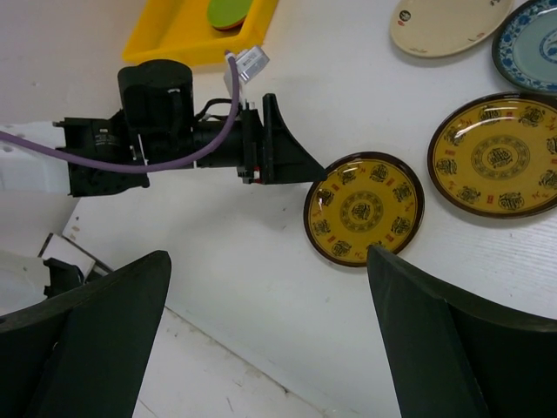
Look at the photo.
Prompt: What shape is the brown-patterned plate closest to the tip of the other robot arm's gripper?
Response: Round

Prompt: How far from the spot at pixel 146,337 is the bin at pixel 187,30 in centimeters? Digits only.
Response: 83.6

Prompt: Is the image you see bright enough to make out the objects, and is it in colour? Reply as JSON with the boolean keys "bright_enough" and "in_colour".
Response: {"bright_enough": true, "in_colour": true}

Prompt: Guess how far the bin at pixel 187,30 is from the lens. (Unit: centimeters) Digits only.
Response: 79.5

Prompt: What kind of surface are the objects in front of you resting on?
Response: They are resting on a plain white tabletop.

